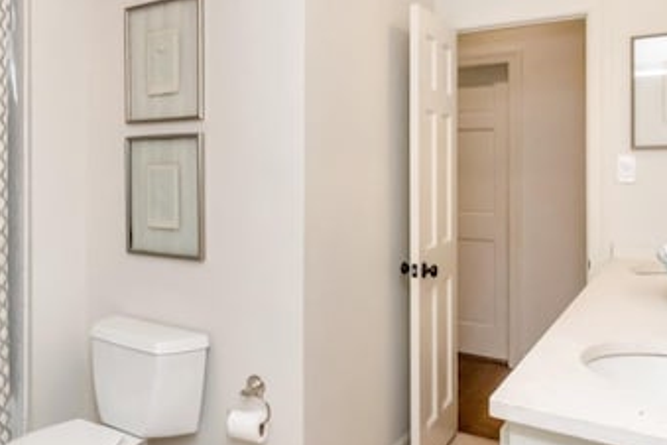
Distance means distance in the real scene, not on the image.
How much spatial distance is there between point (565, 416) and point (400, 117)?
1738 mm

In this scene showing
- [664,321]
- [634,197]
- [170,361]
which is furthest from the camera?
[634,197]

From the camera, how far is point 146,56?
2.24 metres

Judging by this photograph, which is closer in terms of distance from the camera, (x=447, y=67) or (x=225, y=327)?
(x=225, y=327)

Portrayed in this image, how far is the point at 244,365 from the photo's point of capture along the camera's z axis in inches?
82.8

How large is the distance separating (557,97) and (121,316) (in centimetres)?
295

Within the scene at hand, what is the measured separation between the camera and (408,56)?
270 cm

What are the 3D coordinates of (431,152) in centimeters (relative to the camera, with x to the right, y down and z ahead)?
(40, -30, 269)

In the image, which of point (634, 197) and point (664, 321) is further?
point (634, 197)

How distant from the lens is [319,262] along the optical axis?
2063mm

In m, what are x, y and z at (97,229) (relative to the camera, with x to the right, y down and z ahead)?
(-0.99, 0.03, 2.43)

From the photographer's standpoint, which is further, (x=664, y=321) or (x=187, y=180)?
(x=187, y=180)

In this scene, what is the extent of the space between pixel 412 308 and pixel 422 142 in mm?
675

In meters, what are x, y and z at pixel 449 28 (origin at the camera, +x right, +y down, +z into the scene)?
(0.51, -0.89, 2.86)

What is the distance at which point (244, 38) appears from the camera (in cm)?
202

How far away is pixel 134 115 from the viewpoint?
2.29 m

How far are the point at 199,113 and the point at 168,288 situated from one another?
669mm

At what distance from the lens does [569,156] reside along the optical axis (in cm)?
397

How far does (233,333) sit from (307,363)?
0.29 metres

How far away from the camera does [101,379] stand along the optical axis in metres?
2.15

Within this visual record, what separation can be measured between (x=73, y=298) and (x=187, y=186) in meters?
0.75

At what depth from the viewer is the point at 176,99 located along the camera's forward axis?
2176 millimetres

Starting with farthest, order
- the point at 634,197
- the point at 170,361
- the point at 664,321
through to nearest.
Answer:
1. the point at 634,197
2. the point at 170,361
3. the point at 664,321
